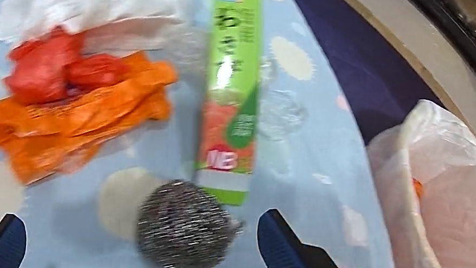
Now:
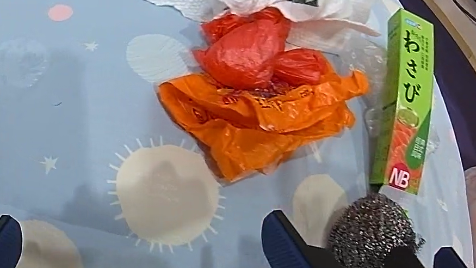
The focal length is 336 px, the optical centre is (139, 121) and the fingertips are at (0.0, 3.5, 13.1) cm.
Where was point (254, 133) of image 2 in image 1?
[43, 140]
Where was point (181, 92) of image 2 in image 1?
out of view
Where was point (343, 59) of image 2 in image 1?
[166, 51]
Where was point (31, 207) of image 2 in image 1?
out of view
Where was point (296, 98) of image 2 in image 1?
[87, 102]
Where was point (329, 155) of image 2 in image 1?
[145, 148]
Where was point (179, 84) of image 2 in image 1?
out of view
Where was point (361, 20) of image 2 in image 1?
[170, 12]
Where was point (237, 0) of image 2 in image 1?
[30, 27]
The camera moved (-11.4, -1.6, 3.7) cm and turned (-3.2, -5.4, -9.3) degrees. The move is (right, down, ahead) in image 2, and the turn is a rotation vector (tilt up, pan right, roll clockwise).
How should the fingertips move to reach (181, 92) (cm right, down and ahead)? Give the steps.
Match in image 1: out of view, so can't triangulate
Depth by eye ≈ 20.7 cm
Right of the camera = (x - centre x) · depth / focal length = (181 - 139) · 20.7 / 336 = 2.6 cm
Down from the camera = (y - centre y) · depth / focal length = (92 - 121) · 20.7 / 336 = -1.8 cm
From the fingertips = (right, down, depth) - fingertips = (2.6, -1.8, 20.7) - (0.0, 3.5, 13.1) = (2.6, -5.3, 7.6) cm
Is that point where the fingertips would close? no
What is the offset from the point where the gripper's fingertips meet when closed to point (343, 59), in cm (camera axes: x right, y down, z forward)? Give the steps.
Match in image 1: (166, 51)
Lens distortion: too large to triangulate
Depth by eye ≈ 24.8 cm
Right of the camera ≈ 17.6 cm
Down from the camera ≈ -5.4 cm
From the fingertips = (right, down, depth) - fingertips = (17.6, -5.4, 24.8) - (0.0, 3.5, 13.1) = (17.6, -8.9, 11.7) cm
Is that point where the fingertips would close? no
